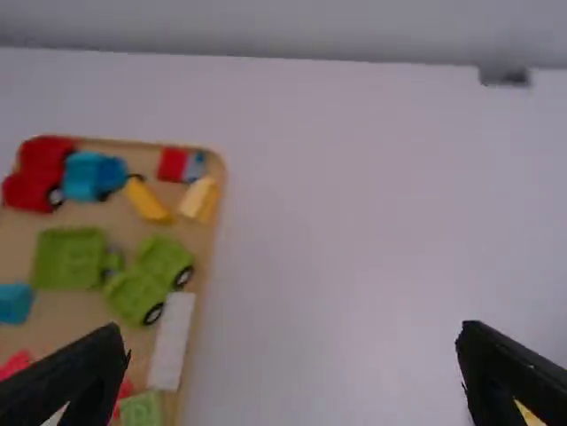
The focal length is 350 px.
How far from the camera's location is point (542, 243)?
0.38m

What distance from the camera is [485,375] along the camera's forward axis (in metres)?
0.08

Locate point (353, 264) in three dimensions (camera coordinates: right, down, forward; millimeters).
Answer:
(69, 53, 384)

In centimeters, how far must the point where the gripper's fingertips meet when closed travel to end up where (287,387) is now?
29.0

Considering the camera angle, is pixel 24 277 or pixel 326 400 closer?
pixel 326 400

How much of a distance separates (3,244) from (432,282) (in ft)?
1.63

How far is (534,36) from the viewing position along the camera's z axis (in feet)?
1.42

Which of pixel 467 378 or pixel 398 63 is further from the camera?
pixel 398 63

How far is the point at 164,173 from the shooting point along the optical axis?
39.7 centimetres

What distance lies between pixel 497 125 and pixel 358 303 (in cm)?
28.5

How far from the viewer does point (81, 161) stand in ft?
1.33

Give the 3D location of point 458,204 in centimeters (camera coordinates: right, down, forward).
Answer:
(19.4, -1.4, 40.0)

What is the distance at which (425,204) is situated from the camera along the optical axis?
402mm

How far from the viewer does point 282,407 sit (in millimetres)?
344

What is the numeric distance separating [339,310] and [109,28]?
0.49 m

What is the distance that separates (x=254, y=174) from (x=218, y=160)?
0.157 feet

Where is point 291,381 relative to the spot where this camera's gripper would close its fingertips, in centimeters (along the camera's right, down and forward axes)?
(-0.1, 13.3, 25.7)

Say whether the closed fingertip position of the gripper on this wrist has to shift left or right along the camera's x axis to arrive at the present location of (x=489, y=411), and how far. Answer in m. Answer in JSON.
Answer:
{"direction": "right", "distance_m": 0.046}

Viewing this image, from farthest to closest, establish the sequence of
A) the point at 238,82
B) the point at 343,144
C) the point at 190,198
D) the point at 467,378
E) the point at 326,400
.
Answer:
1. the point at 238,82
2. the point at 343,144
3. the point at 190,198
4. the point at 326,400
5. the point at 467,378

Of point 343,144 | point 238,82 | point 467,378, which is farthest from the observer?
point 238,82

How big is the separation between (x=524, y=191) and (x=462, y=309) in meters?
0.16

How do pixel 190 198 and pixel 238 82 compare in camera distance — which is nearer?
pixel 190 198

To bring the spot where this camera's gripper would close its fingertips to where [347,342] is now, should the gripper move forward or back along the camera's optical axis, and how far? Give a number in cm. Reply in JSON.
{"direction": "forward", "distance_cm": 26.5}

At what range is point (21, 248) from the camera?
0.40 metres

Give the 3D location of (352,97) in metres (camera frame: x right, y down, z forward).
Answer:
(0.080, -0.155, 0.451)

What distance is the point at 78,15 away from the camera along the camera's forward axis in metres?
0.46

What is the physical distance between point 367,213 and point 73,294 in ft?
1.13
